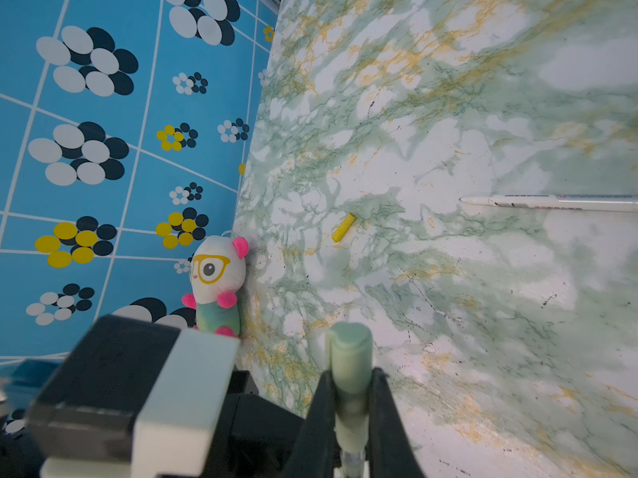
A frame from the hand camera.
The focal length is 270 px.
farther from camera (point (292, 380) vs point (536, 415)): point (292, 380)
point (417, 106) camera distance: 29.8 cm
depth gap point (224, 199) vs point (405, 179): 33.3 cm
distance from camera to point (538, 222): 20.6 cm
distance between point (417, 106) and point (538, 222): 17.2 cm
